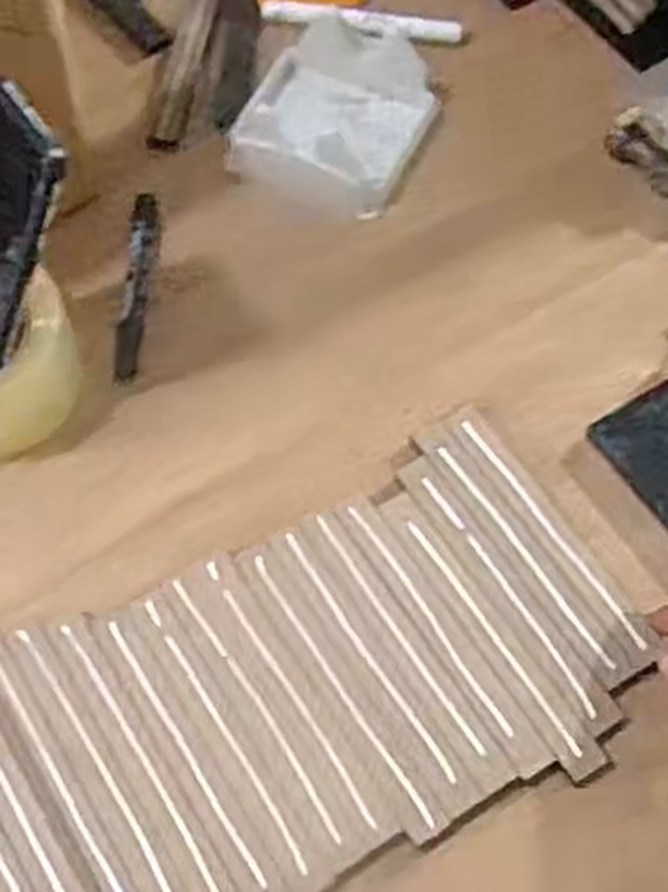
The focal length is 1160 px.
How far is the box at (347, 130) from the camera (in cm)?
73.9
